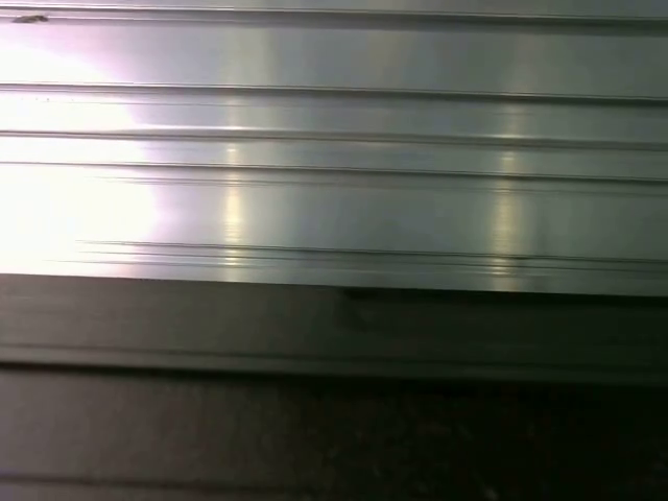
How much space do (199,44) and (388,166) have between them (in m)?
0.114

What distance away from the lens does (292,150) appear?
0.217 m

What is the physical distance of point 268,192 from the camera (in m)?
0.230

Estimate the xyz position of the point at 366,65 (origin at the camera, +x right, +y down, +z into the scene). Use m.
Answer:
(0.017, -0.094, 0.202)

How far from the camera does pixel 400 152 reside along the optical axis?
218mm

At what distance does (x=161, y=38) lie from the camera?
0.677 ft

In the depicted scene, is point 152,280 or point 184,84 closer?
point 184,84

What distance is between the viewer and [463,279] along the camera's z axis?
240mm

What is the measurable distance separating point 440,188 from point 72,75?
20.2 cm

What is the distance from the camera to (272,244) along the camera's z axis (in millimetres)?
238

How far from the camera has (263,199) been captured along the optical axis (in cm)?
23.1

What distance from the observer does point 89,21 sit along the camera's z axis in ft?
0.683

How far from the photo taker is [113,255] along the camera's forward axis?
241 millimetres

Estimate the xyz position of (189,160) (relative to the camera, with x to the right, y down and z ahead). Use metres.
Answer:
(-0.075, -0.051, 0.217)

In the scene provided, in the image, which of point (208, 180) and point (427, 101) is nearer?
point (427, 101)

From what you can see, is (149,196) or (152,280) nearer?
(149,196)

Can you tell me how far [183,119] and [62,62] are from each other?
0.228 ft

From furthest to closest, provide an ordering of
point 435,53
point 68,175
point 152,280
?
point 152,280, point 68,175, point 435,53

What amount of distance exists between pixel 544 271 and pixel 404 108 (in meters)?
0.124

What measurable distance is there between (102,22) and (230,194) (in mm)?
106

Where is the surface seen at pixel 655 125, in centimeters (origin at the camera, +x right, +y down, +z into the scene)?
(16.4, -6.6, 20.7)

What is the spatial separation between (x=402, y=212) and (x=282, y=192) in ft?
0.221

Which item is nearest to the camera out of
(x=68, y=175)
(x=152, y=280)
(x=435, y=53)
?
(x=435, y=53)
